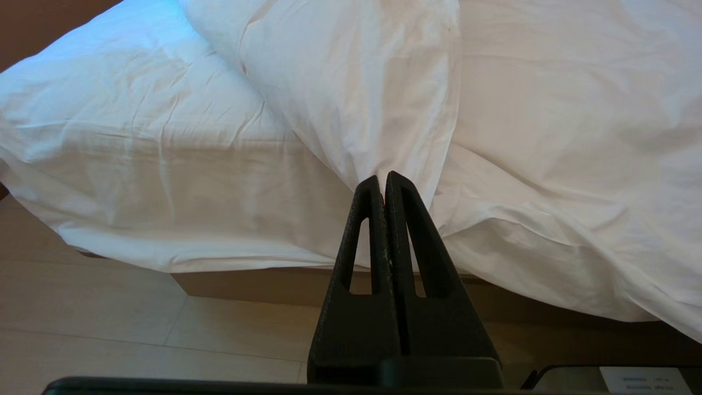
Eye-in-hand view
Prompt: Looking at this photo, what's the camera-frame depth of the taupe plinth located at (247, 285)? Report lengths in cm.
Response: 80.3 cm

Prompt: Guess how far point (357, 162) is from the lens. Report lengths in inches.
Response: 11.4 in

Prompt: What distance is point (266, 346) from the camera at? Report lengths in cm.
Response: 79.7 cm

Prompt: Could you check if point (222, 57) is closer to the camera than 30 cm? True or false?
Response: false

